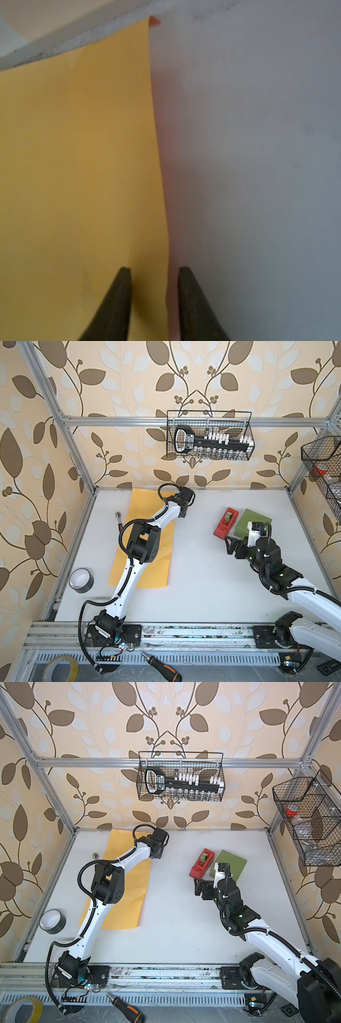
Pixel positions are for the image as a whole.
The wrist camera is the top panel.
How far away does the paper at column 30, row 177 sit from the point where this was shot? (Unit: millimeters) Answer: 125 millimeters
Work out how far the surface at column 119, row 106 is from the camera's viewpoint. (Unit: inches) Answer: 4.3 inches
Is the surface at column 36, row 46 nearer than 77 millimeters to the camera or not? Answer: nope
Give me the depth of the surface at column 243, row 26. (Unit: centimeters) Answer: 11.0 centimeters
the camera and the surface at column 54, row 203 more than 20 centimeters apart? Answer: nope
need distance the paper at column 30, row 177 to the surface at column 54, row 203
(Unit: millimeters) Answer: 26 millimeters
